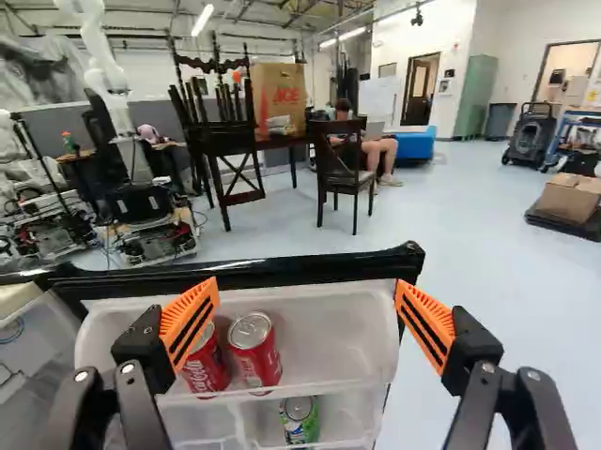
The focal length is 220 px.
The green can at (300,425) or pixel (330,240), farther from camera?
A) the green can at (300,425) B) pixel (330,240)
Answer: B
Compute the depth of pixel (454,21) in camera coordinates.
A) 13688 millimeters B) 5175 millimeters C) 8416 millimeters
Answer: B
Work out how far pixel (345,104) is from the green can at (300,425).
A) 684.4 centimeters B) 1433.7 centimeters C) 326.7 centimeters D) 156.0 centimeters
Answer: C
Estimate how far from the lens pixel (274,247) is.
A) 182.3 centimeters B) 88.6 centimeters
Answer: A
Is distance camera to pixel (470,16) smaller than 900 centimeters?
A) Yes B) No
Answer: A
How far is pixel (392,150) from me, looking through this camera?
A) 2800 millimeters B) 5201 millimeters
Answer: A
